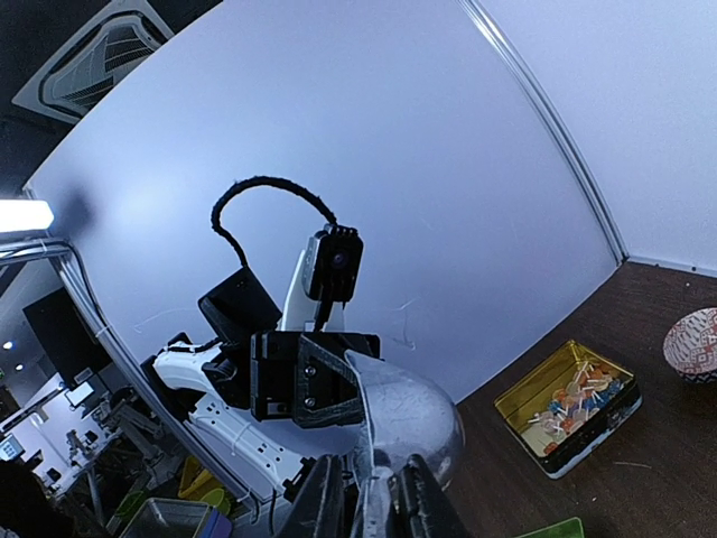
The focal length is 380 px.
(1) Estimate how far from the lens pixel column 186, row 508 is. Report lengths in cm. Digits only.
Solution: 69.6
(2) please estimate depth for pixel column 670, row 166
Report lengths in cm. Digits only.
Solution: 47.2
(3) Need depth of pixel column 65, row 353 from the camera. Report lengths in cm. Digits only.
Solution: 67.6
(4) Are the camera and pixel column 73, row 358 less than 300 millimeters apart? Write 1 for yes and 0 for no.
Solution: 0
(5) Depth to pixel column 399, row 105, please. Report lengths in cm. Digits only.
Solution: 67.0
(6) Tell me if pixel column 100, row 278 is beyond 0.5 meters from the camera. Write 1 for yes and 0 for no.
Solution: 1
